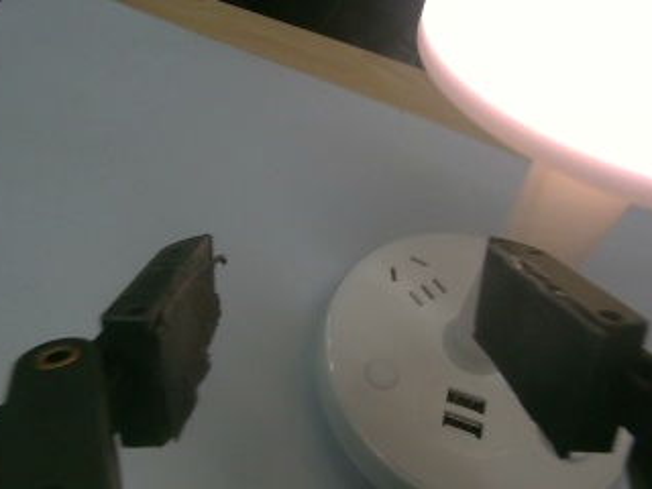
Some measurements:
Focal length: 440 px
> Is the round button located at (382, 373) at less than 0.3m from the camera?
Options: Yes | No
Yes
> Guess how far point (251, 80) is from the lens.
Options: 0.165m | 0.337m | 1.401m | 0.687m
0.337m
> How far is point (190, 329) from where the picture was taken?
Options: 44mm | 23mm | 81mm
81mm
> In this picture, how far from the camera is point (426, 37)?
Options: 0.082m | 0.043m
0.082m
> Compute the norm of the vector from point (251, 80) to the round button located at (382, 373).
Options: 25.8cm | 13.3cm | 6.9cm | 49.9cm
25.8cm
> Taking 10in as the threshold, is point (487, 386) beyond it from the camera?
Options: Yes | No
No
